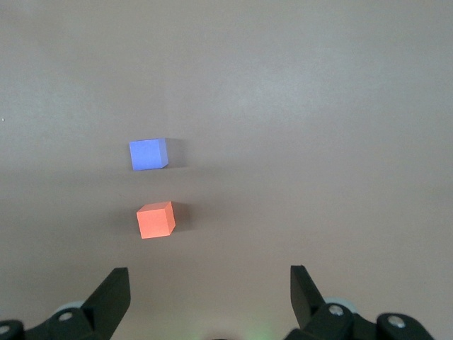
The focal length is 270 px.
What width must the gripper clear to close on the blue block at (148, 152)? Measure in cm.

approx. 7.2 cm

